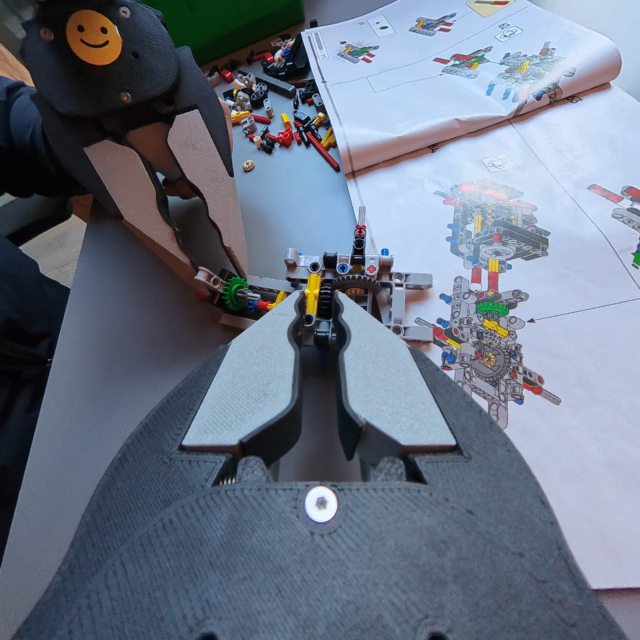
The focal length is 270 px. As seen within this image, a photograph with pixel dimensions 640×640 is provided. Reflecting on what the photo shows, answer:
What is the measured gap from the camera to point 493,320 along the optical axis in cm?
14.7

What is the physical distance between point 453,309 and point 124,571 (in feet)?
0.533

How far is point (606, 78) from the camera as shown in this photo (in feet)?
0.599

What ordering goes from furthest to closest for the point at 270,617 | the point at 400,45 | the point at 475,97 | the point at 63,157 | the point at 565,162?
the point at 400,45 → the point at 475,97 → the point at 565,162 → the point at 63,157 → the point at 270,617

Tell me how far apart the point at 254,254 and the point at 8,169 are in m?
0.303

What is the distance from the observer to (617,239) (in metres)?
0.145

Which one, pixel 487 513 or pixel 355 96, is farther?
pixel 355 96

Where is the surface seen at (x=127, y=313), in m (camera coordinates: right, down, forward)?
(-0.167, -0.005, 0.233)

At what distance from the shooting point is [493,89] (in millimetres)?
205

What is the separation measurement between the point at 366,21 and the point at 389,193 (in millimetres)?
274

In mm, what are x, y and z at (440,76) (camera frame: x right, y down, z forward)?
(105, -211, 233)

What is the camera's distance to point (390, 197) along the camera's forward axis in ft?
0.658

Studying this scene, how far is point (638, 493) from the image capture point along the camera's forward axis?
107 mm

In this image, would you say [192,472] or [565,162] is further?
[565,162]

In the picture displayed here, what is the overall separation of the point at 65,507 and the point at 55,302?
0.714 feet

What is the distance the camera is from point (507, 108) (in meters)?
0.193

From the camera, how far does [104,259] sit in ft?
0.896
